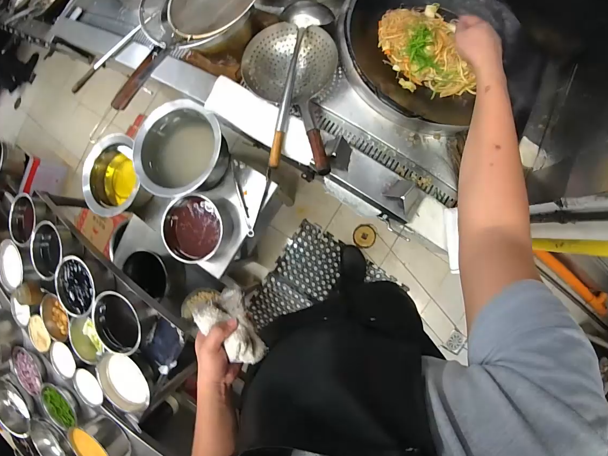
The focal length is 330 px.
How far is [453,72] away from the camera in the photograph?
2.167ft

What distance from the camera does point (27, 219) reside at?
77.6cm

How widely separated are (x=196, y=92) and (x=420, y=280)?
1183 mm

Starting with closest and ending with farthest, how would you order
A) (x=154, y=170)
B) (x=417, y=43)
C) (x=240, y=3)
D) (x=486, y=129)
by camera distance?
(x=486, y=129), (x=240, y=3), (x=417, y=43), (x=154, y=170)

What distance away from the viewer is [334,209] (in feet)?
4.823

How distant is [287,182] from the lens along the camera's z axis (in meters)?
1.493

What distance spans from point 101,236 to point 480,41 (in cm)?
188.0

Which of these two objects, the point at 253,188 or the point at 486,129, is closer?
the point at 486,129

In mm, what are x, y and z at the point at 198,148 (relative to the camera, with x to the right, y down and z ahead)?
(-325, -248, 967)

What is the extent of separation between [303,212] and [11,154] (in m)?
1.604

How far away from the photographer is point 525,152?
667 mm

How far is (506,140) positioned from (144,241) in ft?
4.312

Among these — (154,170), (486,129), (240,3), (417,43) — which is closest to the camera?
(486,129)

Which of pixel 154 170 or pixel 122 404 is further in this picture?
pixel 154 170

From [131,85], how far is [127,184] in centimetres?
50.9

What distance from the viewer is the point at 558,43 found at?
24.13 inches

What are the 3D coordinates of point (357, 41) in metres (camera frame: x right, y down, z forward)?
(0.119, -0.431, 0.667)

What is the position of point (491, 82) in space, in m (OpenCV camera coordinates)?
(0.258, -0.207, 0.374)

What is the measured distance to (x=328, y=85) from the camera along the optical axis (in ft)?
2.522

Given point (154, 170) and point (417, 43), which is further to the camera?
point (154, 170)

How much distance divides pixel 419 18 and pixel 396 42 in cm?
10.1

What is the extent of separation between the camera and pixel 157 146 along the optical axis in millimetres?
923

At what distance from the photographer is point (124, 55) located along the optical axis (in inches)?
32.30
